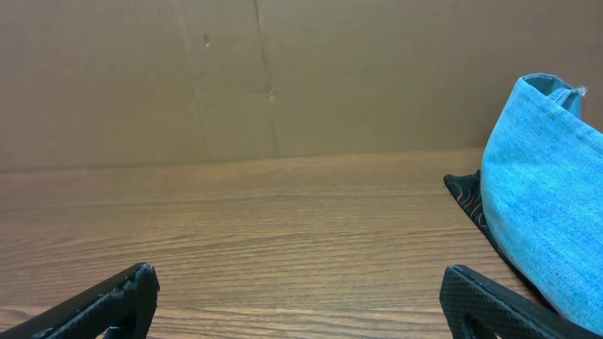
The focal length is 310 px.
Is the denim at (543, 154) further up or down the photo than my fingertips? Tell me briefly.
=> The denim at (543, 154) is further up in the photo.
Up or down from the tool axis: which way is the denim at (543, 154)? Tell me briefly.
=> It's down.
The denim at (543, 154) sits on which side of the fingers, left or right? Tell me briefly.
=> The denim at (543, 154) is positioned to the gripper's right.
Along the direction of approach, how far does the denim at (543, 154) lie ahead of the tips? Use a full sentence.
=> The forward distance from the fingertips along the gripper's axis to the denim at (543, 154) is 25 centimetres.
